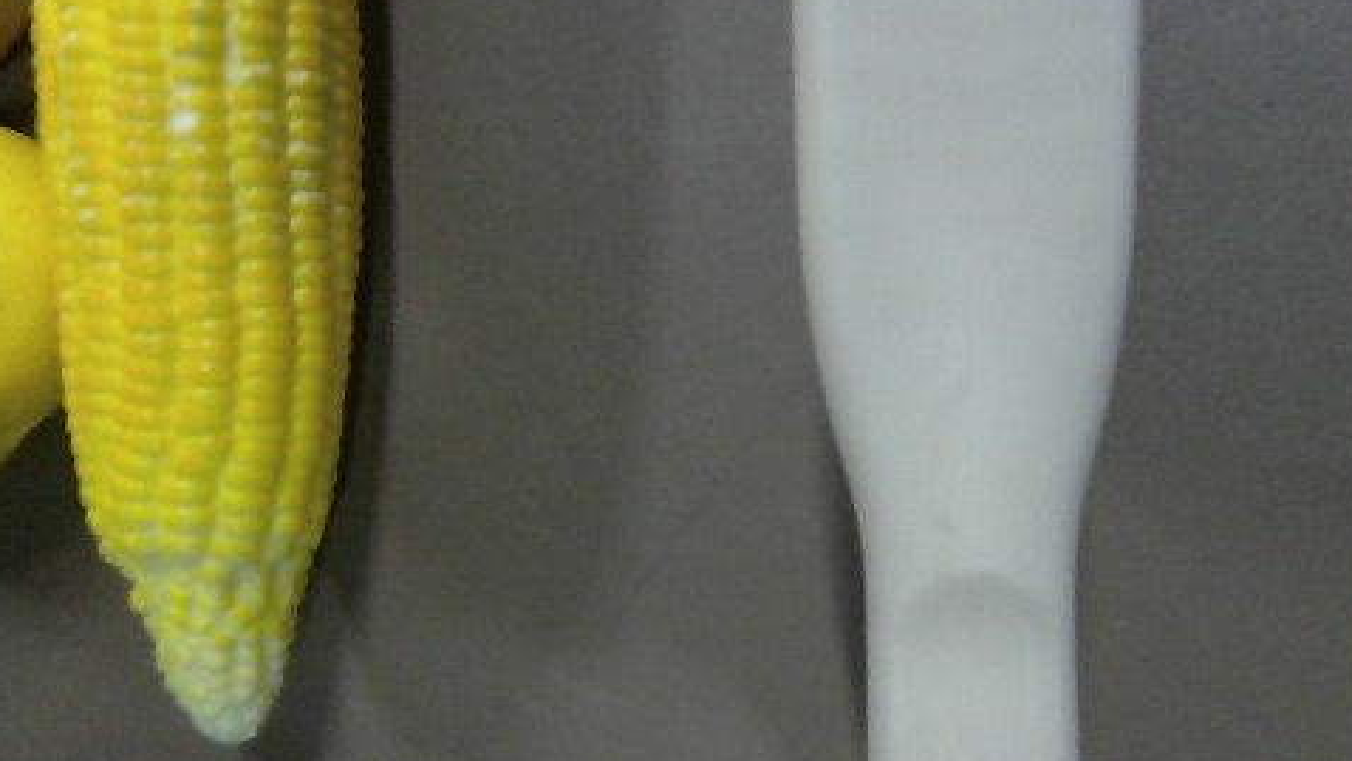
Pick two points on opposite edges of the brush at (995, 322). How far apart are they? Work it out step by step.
Real size ≈ 3.0 cm
Opposite edges: (813, 322), (1121, 322)
Size in pixels = 1121 - 813 = 308 px
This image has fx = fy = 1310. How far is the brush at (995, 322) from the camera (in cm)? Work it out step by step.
Distance = focal length · real size / size in pixels = 1310 · 3.0 / 308 = 12.8 cm
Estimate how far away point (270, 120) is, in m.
0.213
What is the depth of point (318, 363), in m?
0.224
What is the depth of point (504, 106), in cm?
23.8
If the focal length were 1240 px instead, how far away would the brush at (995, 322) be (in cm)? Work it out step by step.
Distance = focal length · real size / size in pixels = 1240 · 3.0 / 308 = 12.1 cm
